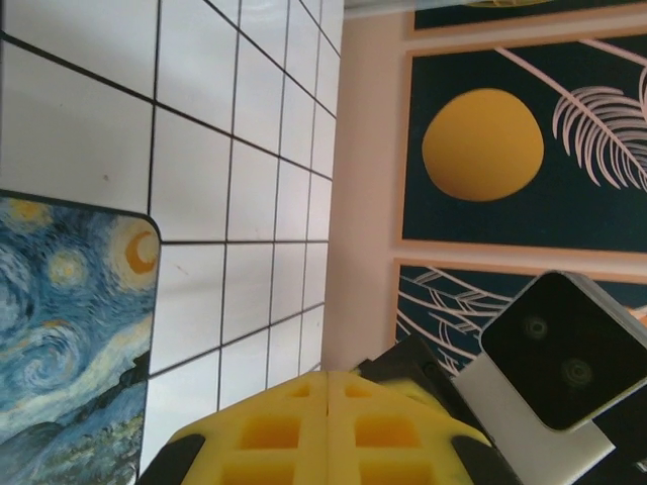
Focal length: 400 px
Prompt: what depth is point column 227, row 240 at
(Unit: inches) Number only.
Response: 15.0

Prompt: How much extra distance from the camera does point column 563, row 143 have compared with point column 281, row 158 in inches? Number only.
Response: 4.6

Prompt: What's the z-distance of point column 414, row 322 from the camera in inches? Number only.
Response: 26.2

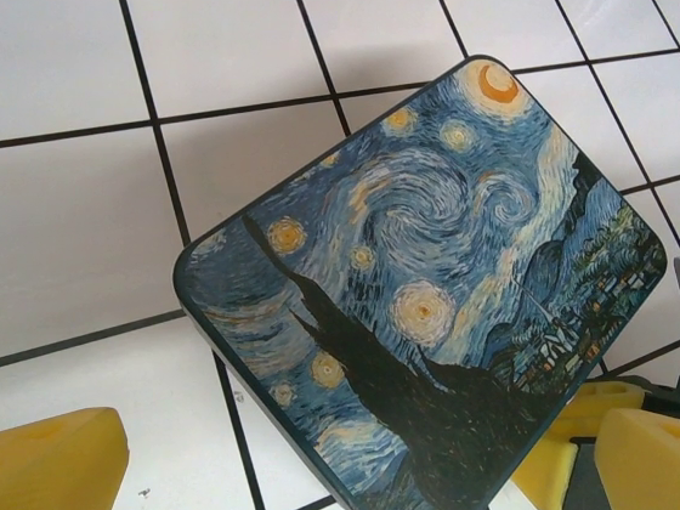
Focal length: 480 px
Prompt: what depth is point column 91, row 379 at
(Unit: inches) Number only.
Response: 8.1

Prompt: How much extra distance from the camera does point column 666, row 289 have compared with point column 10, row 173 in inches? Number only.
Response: 2.8

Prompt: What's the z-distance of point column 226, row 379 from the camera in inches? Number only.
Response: 8.6

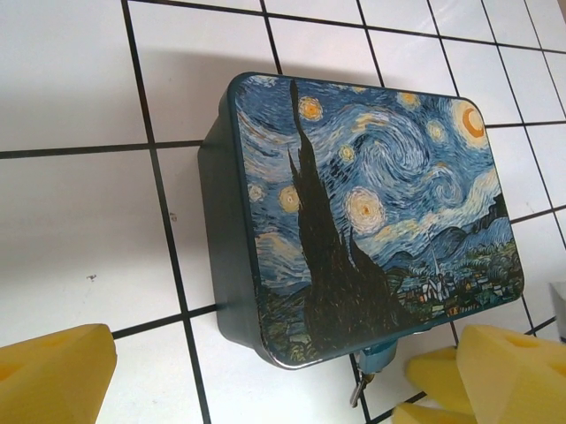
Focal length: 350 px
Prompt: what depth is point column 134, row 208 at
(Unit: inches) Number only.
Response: 7.6

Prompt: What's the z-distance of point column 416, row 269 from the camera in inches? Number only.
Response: 6.8

